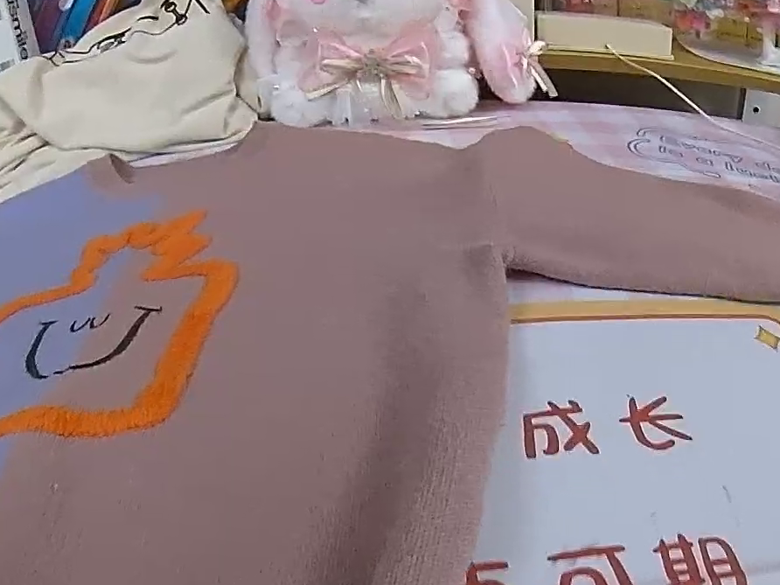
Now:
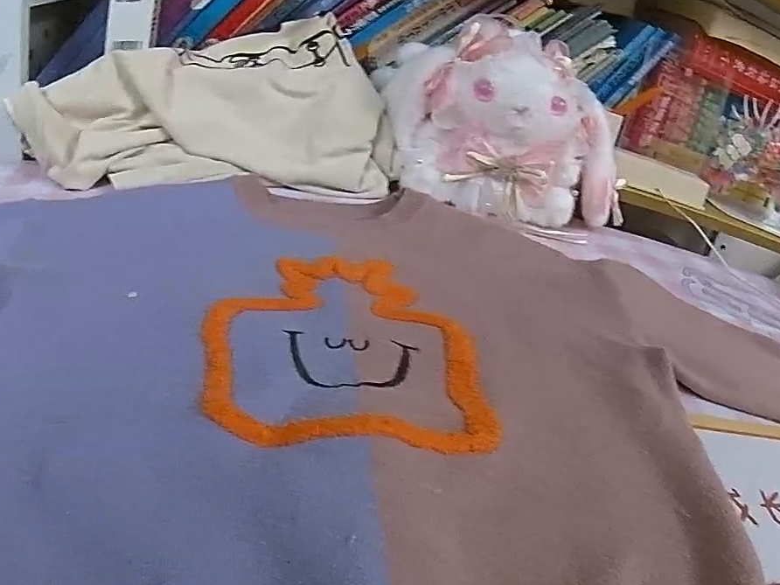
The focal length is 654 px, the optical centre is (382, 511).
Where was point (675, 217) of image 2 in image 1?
[633, 73]
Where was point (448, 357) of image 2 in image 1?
[189, 312]
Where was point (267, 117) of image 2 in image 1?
[129, 92]
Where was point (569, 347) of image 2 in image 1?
[366, 253]
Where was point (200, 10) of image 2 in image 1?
[70, 9]
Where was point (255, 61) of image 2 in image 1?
[120, 40]
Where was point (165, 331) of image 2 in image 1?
out of view
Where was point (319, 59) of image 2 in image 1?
[180, 16]
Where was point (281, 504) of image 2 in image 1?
out of view
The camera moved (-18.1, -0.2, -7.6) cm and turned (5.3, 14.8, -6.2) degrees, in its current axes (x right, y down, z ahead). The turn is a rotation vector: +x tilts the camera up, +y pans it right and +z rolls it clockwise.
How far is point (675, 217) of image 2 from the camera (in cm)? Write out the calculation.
Match in image 1: (633, 73)
Lens distortion: too large to triangulate
Depth ≈ 61.4 cm
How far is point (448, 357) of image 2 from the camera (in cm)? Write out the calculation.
Match in image 1: (189, 312)
Lens distortion: too large to triangulate
Depth ≈ 33.3 cm
